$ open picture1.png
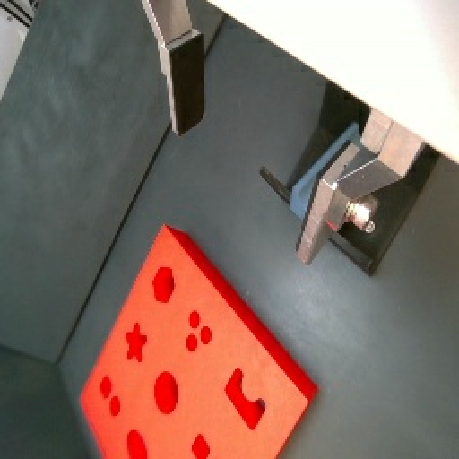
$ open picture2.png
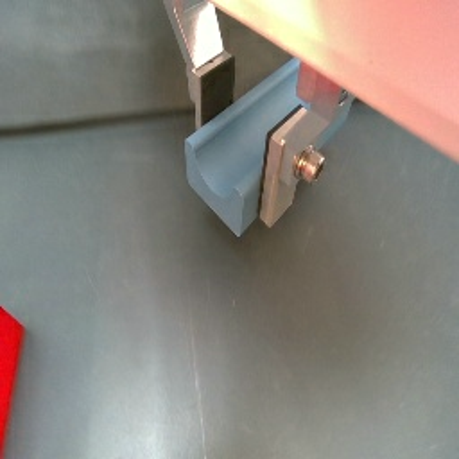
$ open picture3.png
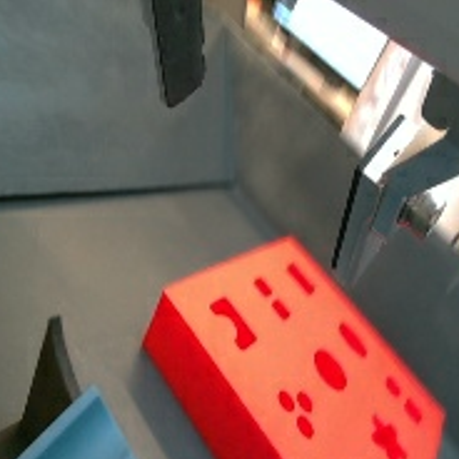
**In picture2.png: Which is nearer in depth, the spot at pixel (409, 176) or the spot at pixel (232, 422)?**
The spot at pixel (232, 422), I think.

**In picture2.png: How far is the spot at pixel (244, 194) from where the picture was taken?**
Its depth is about 11.7 centimetres.

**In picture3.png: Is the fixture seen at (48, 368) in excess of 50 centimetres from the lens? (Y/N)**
N

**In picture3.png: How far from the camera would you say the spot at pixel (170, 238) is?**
About 45.6 centimetres.

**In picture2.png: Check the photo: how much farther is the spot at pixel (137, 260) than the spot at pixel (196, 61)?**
Something like 3.3 centimetres.

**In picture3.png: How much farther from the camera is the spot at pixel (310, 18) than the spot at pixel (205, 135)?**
by 116.5 centimetres

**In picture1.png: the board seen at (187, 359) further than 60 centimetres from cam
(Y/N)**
N

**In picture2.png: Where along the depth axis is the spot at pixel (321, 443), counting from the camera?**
About 12.1 centimetres.

